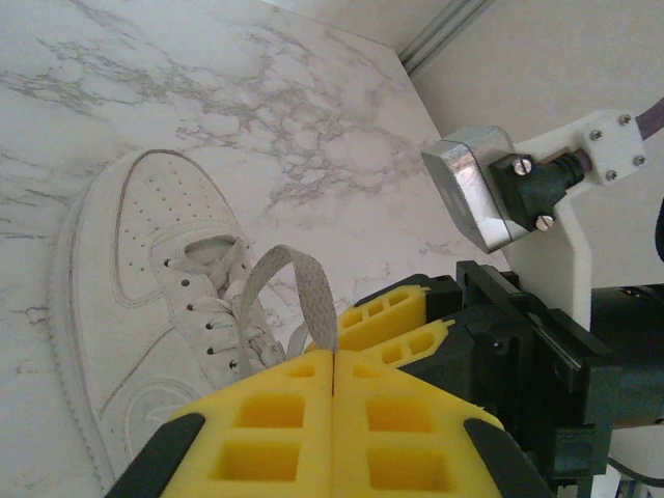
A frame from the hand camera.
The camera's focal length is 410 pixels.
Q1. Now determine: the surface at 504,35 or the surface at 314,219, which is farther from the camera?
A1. It's the surface at 504,35.

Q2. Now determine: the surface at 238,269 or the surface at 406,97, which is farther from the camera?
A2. It's the surface at 406,97.

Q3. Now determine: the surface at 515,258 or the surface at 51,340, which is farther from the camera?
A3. It's the surface at 51,340.

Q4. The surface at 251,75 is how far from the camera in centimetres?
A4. 40.3 centimetres from the camera.

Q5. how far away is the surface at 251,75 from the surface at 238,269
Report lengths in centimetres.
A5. My estimate is 27.2 centimetres.

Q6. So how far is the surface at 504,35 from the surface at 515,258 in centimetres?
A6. Looks like 56.8 centimetres.

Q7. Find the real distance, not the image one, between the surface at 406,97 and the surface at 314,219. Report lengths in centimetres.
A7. The distance is about 34.9 centimetres.

